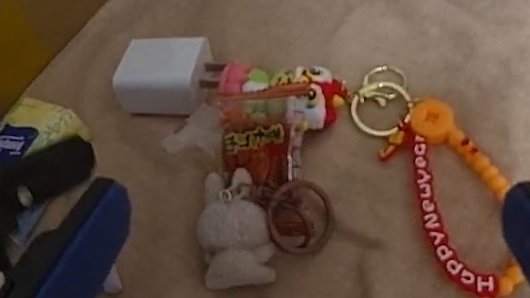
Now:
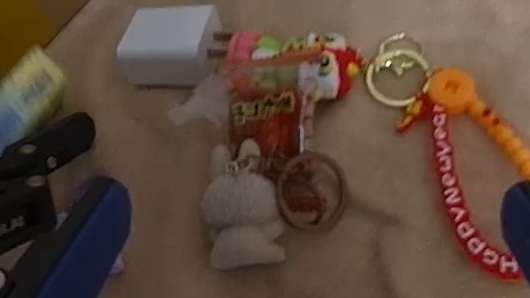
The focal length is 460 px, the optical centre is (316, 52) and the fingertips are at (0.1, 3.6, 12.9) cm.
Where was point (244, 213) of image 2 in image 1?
[236, 237]
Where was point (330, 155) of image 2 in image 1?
[316, 183]
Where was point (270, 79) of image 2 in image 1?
[260, 111]
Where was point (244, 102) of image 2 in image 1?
[235, 133]
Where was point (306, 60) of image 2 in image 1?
[294, 93]
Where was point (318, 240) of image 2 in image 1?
[306, 262]
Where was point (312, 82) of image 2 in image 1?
[300, 115]
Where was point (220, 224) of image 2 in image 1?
[214, 248]
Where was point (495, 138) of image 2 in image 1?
[472, 166]
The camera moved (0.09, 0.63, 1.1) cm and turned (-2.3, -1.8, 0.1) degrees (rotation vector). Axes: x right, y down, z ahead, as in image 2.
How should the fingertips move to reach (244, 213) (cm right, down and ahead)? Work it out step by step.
In image 1: (236, 237)
Lens distortion: too large to triangulate
Estimated depth: about 15.1 cm
Right of the camera: about -2.5 cm
Down from the camera: about 5.6 cm
From the fingertips = (right, down, depth) - fingertips = (-2.5, 5.6, 15.1) - (0.1, 3.6, 12.9) = (-2.6, 2.0, 2.2) cm
Between the fingers? no
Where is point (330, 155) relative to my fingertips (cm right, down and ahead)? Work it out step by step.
In image 1: (316, 183)
Lens distortion: small
Corrected for the turn = (316, 183) rotated by (2.3, 1.8, -0.1) degrees = (331, 163)
Disparity in y = 163 - 155 = 8 px, too small to triangulate
Estimated depth: about 18.5 cm
Right of the camera = (x - centre x) * depth / focal length = (330 - 316) * 18.5 / 460 = 0.6 cm
Down from the camera = (y - centre y) * depth / focal length = (155 - 52) * 18.5 / 460 = 4.1 cm
From the fingertips = (right, down, depth) - fingertips = (0.6, 4.1, 18.5) - (0.1, 3.6, 12.9) = (0.5, 0.5, 5.6) cm
Between the fingers? no
